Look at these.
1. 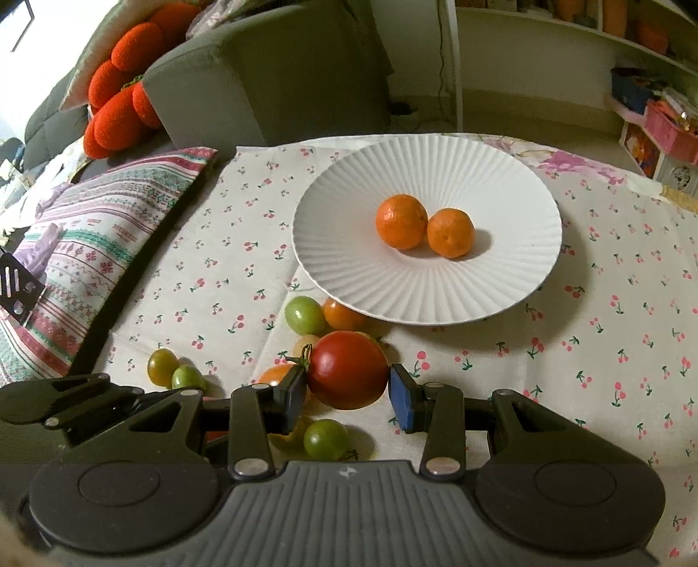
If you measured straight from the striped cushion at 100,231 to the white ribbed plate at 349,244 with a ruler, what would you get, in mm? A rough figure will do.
312

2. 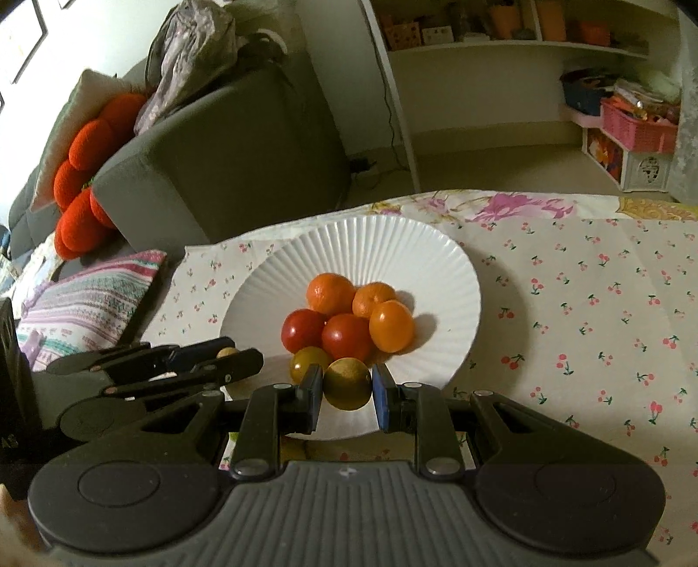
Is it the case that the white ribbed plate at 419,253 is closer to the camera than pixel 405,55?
Yes

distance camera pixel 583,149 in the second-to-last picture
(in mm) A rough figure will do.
829

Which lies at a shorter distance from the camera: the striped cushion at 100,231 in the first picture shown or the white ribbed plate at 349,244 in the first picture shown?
white ribbed plate

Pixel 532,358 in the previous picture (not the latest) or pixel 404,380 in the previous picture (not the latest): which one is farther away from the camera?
pixel 532,358 in the previous picture (not the latest)

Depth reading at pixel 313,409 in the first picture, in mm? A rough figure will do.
211

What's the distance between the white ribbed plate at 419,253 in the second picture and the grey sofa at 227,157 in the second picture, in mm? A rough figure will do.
372

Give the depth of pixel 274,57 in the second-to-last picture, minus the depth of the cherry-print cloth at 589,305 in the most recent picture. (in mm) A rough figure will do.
147

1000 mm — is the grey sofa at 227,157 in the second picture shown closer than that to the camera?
Yes

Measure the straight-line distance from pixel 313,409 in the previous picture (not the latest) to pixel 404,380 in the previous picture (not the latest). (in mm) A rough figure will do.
115

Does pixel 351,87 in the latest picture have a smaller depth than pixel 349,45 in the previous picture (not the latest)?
No

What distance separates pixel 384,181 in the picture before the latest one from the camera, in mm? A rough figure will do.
293

